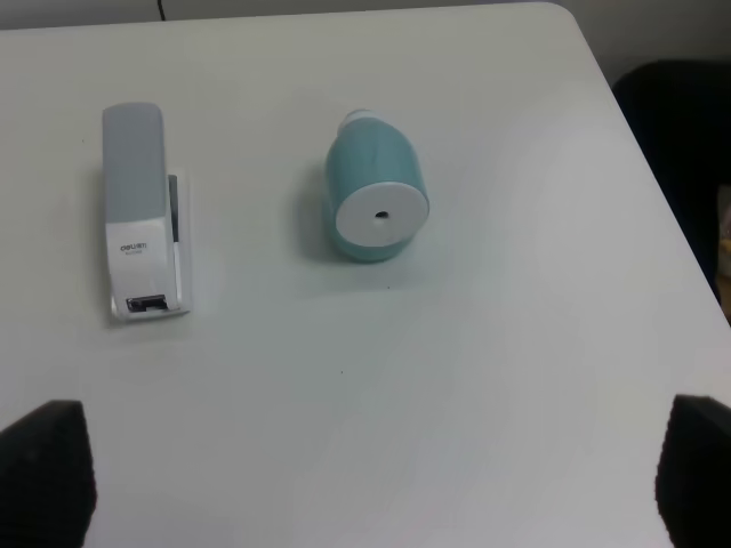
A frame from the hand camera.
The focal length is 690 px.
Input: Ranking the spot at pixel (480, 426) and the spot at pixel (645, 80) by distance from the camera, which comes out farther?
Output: The spot at pixel (645, 80).
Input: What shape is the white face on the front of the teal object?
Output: It is round, with a small dark hole near the middle.
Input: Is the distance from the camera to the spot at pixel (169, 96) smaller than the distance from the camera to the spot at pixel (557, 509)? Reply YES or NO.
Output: NO.
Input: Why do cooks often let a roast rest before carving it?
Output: Resting helps the meat hold on to its juices when it is sliced.
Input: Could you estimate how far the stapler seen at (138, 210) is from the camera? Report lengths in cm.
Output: 41.4 centimetres.
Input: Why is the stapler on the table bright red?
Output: It isn't red; the stapler is grey and white.
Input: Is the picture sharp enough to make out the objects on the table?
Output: Yes, reasonably sharp.
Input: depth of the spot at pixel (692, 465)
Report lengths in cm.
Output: 11.2 centimetres.
